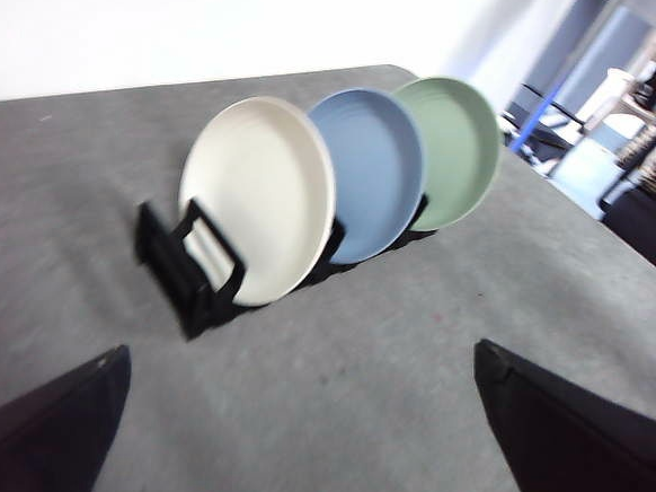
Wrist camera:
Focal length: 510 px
Input: In which direction and by how much should the end effector translate sideways to align with the yellow plate at 259,200?
Output: left: 4.6 cm
Input: how far forward must the claw go to be level with the yellow plate at 259,200
Output: approximately 41.1 cm
